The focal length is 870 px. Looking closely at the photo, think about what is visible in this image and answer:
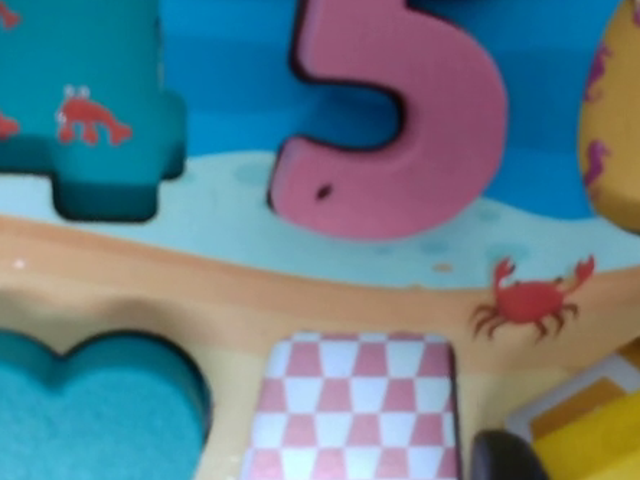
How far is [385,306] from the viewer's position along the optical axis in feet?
0.377

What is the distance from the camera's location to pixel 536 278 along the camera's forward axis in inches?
4.60

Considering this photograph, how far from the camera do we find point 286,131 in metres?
0.105

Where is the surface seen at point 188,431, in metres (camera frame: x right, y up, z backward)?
(-0.017, -0.024, -0.108)

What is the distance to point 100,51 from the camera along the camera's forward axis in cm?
10.3

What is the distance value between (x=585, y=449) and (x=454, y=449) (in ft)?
0.072

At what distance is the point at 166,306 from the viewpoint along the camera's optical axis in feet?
0.361

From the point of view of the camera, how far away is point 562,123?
11.0 centimetres

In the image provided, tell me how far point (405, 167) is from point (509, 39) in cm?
2.0

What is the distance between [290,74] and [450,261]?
0.106 ft

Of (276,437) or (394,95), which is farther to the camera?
(276,437)

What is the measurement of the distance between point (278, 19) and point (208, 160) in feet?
0.061

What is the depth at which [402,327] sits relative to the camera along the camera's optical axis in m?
0.116

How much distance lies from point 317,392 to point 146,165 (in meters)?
0.040

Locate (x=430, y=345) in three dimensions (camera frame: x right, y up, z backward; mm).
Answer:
(15, -15, -122)

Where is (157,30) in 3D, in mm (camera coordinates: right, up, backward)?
(-19, 24, -102)

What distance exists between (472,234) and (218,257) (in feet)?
0.108

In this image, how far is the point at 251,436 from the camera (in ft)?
0.402

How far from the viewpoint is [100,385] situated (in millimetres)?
105
